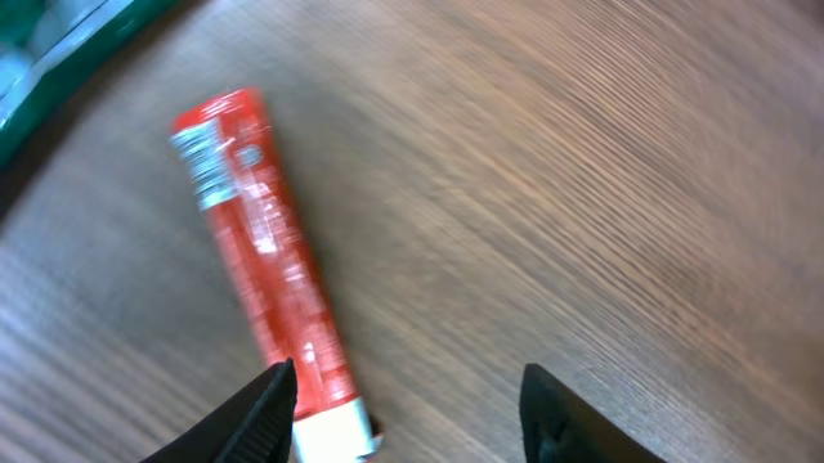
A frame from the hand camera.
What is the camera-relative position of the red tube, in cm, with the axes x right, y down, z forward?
(-6.8, -3.4, 15.3)
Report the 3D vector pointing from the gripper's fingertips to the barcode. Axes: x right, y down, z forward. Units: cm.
(-7.8, -6.8, 5.9)
